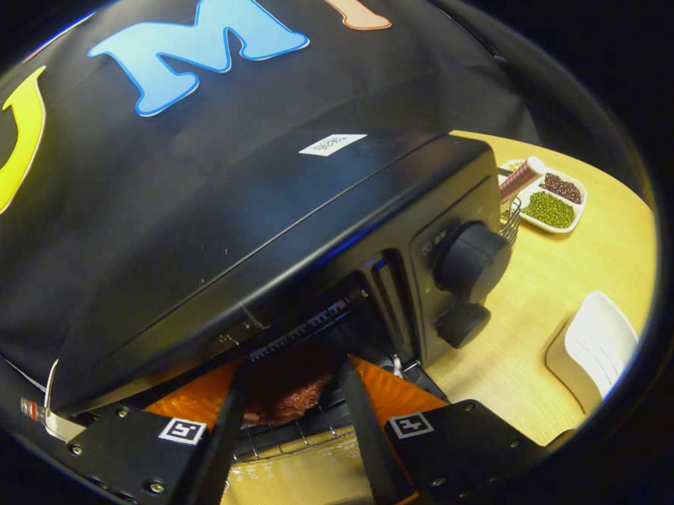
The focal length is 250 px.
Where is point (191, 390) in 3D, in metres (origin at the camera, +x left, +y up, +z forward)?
(0.064, -0.074, 0.081)

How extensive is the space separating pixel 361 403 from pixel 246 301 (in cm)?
7.3

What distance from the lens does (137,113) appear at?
0.21m

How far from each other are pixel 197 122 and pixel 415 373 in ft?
1.44

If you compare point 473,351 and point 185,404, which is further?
point 473,351

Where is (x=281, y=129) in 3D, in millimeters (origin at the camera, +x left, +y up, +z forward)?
(79, 226, 340)

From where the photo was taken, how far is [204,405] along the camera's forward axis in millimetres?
73

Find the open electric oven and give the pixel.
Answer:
[256, 239]

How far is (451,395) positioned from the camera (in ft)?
0.53

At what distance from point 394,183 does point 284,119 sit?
353 mm

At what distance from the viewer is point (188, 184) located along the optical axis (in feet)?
1.00

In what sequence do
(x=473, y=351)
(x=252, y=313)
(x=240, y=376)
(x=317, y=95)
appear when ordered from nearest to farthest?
(x=252, y=313) → (x=240, y=376) → (x=473, y=351) → (x=317, y=95)

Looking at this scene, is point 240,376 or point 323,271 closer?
point 323,271

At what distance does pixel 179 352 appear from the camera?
0.192 ft

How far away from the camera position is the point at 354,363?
12.3cm

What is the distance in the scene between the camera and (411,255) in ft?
0.27

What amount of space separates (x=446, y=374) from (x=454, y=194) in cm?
18.6

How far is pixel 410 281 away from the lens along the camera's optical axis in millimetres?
88

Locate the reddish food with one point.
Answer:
(286,396)
